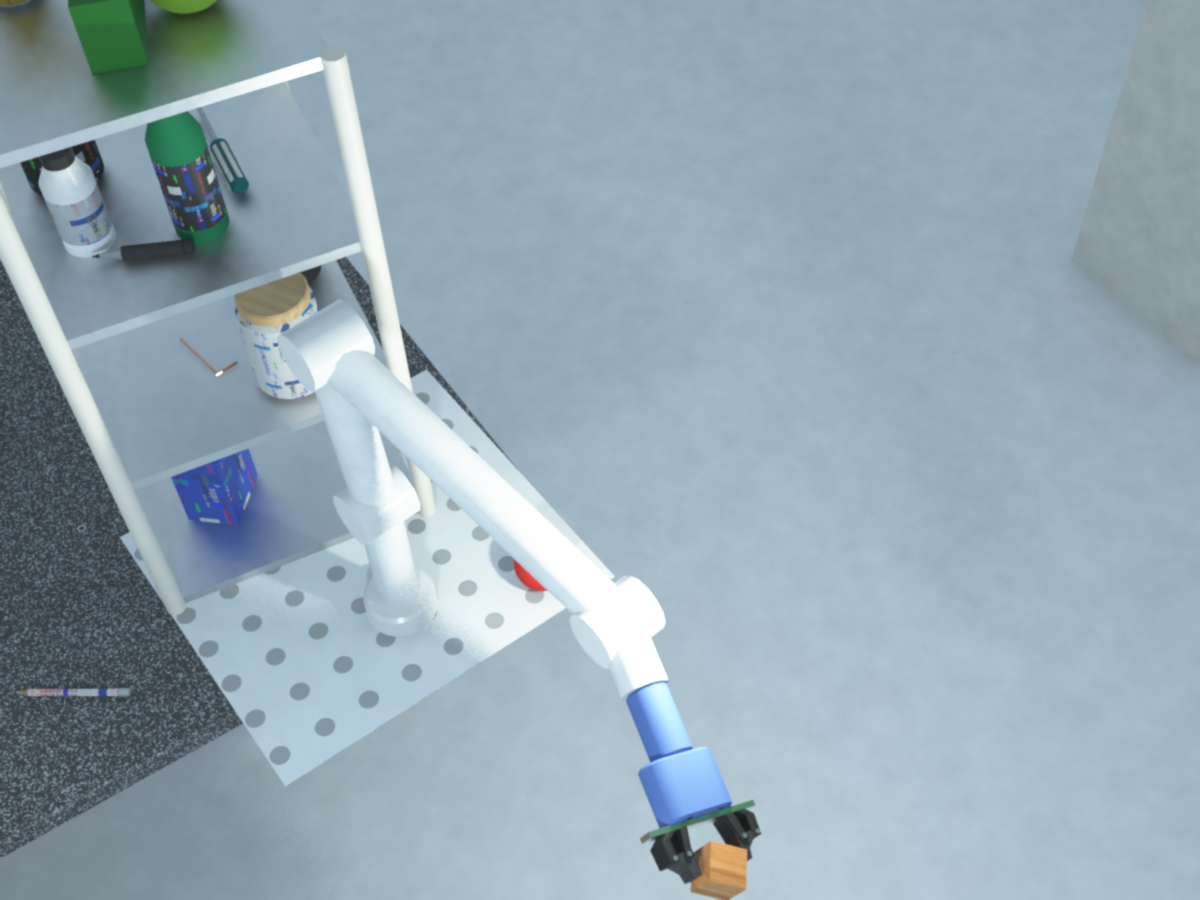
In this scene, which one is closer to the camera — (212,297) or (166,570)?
(212,297)

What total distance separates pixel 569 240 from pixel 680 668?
3.274 ft

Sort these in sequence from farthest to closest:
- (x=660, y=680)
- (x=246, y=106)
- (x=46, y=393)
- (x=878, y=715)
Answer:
(x=878, y=715)
(x=46, y=393)
(x=246, y=106)
(x=660, y=680)

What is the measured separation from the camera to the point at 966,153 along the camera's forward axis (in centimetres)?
312.8

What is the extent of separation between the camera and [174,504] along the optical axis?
1795 millimetres

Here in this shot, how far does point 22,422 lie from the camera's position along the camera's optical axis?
1.90m

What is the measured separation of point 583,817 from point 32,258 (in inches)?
46.91

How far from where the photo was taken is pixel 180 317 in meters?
1.69

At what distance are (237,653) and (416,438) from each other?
0.45 m

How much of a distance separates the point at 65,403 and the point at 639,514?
1.01 m

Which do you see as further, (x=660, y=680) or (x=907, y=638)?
(x=907, y=638)

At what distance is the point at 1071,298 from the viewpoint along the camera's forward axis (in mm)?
2862

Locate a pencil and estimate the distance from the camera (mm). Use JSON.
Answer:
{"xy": [76, 692], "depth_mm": 1644}

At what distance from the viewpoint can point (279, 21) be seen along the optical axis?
1.31 metres

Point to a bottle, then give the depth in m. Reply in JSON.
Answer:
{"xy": [75, 204], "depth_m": 1.396}

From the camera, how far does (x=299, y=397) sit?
160.2 centimetres

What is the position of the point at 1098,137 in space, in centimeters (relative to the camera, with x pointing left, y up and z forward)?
(-103.8, 65.0, 314.6)

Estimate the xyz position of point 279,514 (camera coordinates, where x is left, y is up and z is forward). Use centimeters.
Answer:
(37.8, -7.6, 178.1)

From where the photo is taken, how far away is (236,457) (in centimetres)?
174.2
